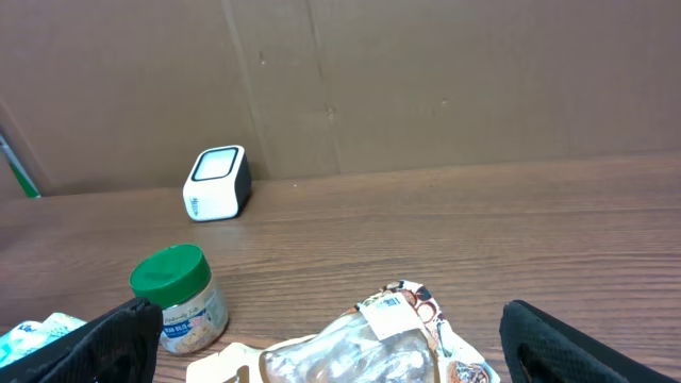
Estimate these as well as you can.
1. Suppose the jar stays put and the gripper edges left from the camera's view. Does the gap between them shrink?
yes
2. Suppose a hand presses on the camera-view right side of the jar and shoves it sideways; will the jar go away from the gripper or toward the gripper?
away from the gripper
